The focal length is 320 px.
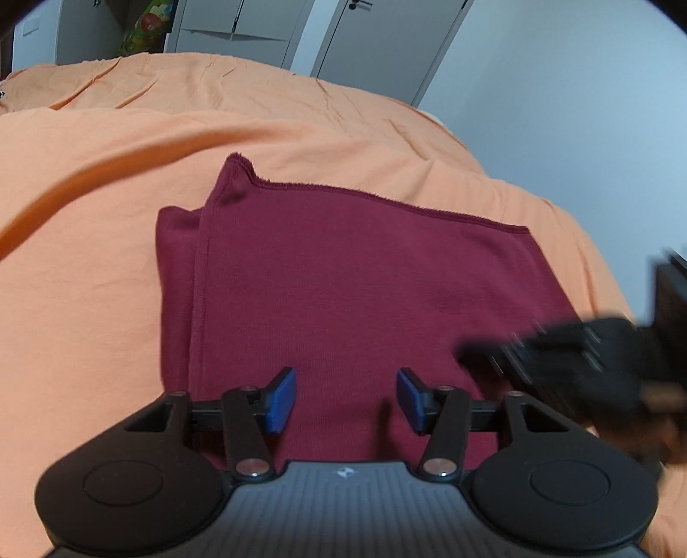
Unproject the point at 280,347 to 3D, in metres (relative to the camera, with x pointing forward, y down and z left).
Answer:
(0.178, 0.026, 0.039)

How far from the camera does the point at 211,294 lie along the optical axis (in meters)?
0.180

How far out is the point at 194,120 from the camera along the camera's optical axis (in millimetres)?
279

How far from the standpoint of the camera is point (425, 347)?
8.57 inches

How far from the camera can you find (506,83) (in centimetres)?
169.2

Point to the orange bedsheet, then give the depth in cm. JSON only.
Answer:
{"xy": [86, 257], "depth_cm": 16.2}

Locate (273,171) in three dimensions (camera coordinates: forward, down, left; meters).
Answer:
(0.284, -0.123, 0.073)

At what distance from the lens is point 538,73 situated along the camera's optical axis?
4.591ft

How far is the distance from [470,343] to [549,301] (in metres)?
0.171

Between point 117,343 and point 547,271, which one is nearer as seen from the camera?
point 117,343

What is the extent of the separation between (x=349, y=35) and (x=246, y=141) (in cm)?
221.2

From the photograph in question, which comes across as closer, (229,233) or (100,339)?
(100,339)

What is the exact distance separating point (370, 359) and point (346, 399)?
3.3 cm

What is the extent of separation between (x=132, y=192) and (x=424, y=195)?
314 mm

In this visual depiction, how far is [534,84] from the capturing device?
4.778 ft

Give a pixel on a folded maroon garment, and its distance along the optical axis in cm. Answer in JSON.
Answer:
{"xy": [365, 292], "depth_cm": 22.8}

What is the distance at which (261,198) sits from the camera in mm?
250

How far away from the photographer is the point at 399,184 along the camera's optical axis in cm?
35.3

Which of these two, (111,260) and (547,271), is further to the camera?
(547,271)
